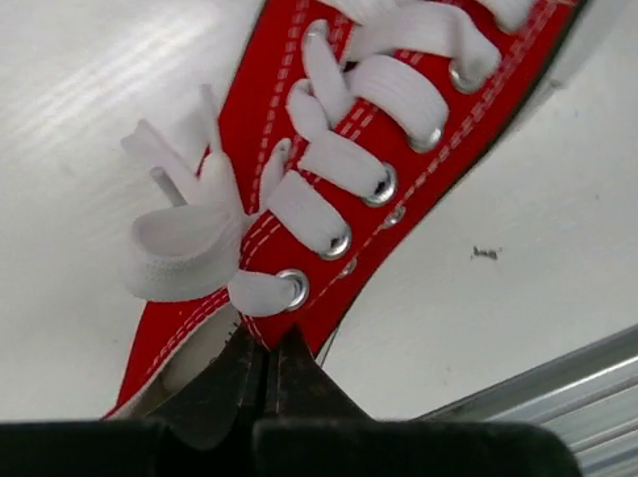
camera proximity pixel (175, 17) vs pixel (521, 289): Pixel (175, 17).
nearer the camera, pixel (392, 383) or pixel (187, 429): Pixel (187, 429).
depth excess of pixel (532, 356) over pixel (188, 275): 13 cm.
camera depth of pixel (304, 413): 8 cm.
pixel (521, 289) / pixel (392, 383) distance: 8 cm.
